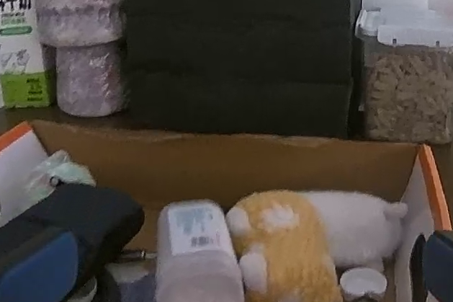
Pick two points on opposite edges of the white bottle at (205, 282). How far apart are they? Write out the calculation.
Physical size ≈ 4.4 cm
Opposite edges: (155, 287), (242, 279)
Size in the image = √((242 − 155)² + (287 − 279)²) = 87 px
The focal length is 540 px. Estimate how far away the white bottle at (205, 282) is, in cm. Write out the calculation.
Distance from the camera = focal length × physical size ÷ size in the image = 540 × 4.4 ÷ 87 = 27.3 cm
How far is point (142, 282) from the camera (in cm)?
31.7
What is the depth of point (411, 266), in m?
0.306
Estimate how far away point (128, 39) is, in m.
0.597
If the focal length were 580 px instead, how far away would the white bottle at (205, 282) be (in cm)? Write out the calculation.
Distance from the camera = focal length × physical size ÷ size in the image = 580 × 4.4 ÷ 87 = 29.3 cm
